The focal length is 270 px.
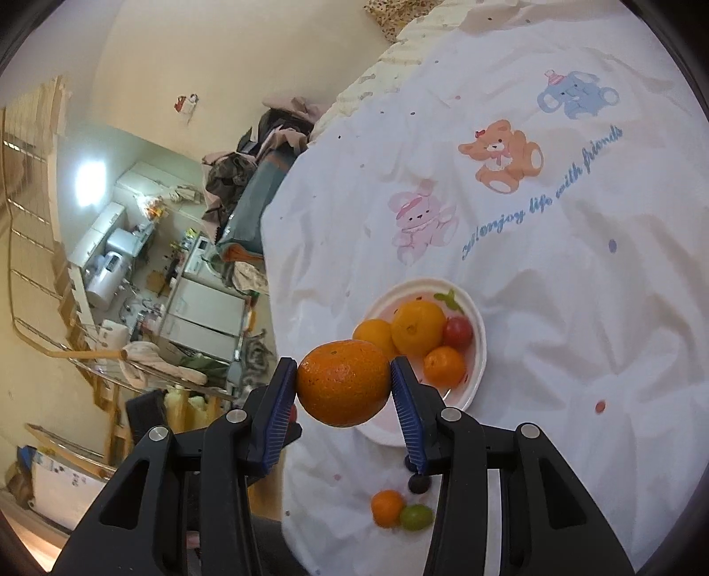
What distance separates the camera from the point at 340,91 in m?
1.239

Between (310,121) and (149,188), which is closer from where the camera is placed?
(310,121)

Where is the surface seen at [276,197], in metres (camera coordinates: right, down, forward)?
(-0.189, -0.272, 0.716)

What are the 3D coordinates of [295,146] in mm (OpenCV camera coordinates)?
(-180, -548, 896)

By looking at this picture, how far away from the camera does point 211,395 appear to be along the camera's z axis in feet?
4.538

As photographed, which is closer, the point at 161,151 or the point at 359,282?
the point at 359,282

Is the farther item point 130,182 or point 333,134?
point 130,182

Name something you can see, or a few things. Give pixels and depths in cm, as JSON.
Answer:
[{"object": "plate", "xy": [476, 376], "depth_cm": 22.1}, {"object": "dark grape", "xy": [418, 484], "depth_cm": 21.6}, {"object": "green grape", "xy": [416, 516], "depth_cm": 19.0}, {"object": "small mandarin", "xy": [387, 507], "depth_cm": 21.2}]

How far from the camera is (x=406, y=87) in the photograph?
1.874ft

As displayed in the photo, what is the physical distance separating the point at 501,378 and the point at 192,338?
261.5 cm

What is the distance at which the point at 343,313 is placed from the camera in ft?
1.426

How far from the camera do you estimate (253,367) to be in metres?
1.985

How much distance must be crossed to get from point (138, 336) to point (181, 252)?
1137mm

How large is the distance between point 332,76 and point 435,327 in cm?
155.7

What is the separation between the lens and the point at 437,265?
0.331 meters

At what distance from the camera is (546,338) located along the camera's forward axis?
184 mm

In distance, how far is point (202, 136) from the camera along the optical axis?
1.379m

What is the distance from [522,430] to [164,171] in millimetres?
3867
